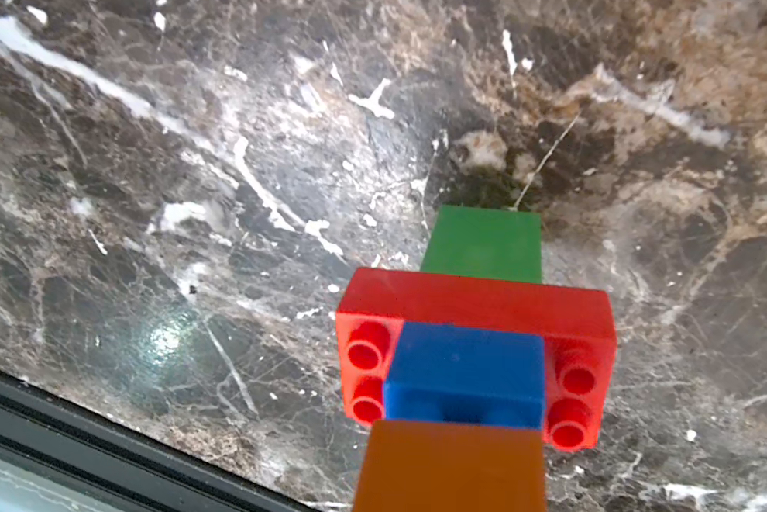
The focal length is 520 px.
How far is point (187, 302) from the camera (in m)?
0.20
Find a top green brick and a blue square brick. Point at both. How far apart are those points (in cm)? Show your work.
Top green brick: pixel (489, 245), depth ≈ 14.9 cm
Blue square brick: pixel (463, 374), depth ≈ 10.4 cm
Difference across the image ≈ 2.6 cm
Depth difference = 14.9 − 10.4 = 4.5 cm
Distance = √(difference across the image² + depth difference²) = √(2.6² + 4.5²) = 5.2 cm
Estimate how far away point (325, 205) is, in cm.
17.3
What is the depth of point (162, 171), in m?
0.17
